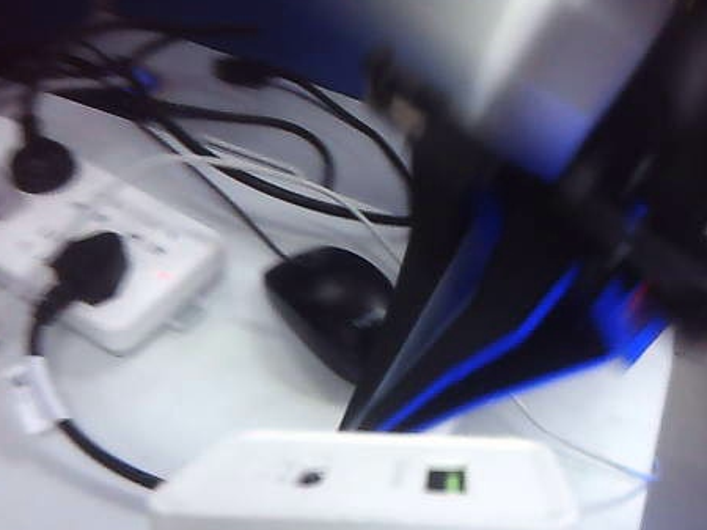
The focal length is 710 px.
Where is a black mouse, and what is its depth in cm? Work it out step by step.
Location: (330, 296)
Edges: (300, 338), (372, 265)
Apparent span = sqrt((372 - 300)^2 + (338 - 265)^2) = 103 px
Actual span: about 6.2 cm
Depth = focal length * actual span / apparent span = 710 * 6.2 / 103 = 42.7 cm
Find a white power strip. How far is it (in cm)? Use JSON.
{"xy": [173, 253], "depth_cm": 41.2}
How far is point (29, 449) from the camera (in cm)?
36.2
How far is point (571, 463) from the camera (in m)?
0.468
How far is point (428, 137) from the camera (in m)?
0.196
